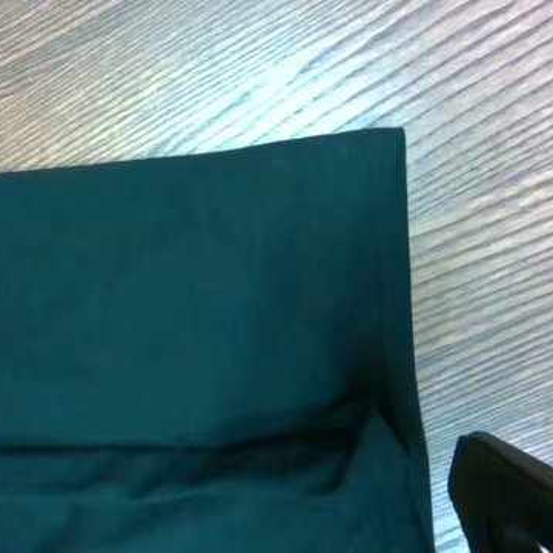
the fabric at 135,315 sideways correction	Left: 5.5 cm.
depth to the fabric at 135,315	32.8 cm.
